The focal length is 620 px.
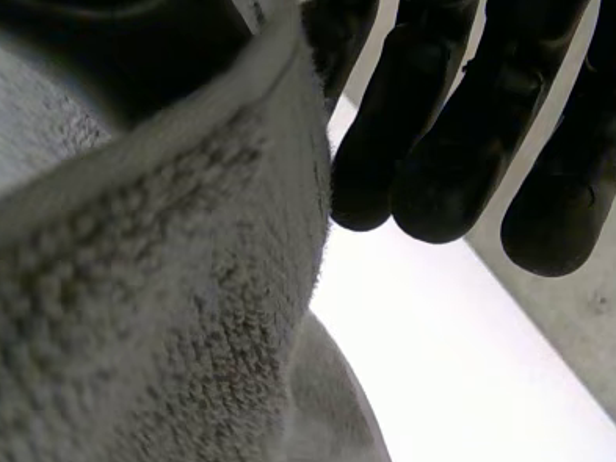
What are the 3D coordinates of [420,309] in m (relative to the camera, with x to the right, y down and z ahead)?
(0.104, 0.072, 0.558)

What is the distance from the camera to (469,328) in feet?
1.927

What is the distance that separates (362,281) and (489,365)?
14.8 cm

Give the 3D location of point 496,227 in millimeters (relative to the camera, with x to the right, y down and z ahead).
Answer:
(223, -4, 720)

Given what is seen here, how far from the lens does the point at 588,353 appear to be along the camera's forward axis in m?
0.647

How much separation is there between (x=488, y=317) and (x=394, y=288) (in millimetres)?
136

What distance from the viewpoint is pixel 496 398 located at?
0.520 meters

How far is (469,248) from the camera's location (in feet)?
2.412

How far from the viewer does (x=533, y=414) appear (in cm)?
54.1

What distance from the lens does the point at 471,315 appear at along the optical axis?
61.0 centimetres

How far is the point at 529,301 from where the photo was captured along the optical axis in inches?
27.27

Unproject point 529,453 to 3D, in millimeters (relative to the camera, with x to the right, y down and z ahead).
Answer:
(184, 185, 488)

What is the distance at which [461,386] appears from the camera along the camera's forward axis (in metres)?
0.502

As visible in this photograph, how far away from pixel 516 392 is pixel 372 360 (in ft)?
0.597

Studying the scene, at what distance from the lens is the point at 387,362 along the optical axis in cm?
46.5
